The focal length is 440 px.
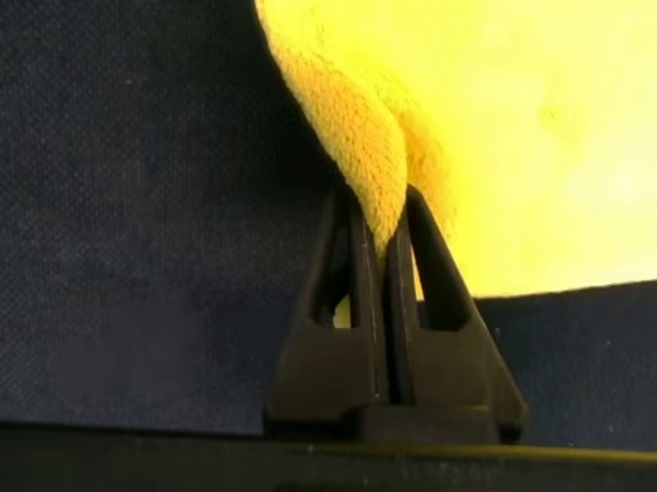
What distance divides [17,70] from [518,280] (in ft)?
0.572

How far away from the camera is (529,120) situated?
0.156 meters

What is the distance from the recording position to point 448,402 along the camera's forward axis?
0.257 feet

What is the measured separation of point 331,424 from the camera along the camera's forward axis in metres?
0.077

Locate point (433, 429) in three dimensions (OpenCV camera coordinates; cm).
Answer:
(1.7, 3.0, 7.1)

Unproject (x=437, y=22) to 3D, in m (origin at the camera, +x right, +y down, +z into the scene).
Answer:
(0.033, -0.067, 0.132)

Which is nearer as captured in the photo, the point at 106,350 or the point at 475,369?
the point at 475,369

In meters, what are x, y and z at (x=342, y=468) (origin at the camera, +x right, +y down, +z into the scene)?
(0.002, 0.029, 0.058)

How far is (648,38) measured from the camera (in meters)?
0.155

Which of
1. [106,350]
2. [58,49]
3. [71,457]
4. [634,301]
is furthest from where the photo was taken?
[634,301]

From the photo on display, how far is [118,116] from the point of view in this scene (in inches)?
4.58

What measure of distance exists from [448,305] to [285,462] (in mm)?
55

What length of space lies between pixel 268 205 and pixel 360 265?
0.044 m

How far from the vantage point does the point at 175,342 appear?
13.6 cm

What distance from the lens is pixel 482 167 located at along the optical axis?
156mm

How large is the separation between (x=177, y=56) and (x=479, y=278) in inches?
4.92

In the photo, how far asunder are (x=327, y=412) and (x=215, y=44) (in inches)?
3.86

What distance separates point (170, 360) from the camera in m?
0.137

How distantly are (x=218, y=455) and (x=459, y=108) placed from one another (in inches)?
5.05

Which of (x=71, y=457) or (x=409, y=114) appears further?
(x=409, y=114)

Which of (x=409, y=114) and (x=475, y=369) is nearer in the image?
(x=475, y=369)

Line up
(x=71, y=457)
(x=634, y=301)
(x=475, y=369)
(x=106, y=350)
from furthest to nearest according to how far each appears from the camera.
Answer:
(x=634, y=301), (x=106, y=350), (x=475, y=369), (x=71, y=457)

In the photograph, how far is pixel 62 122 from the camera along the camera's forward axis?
0.113m
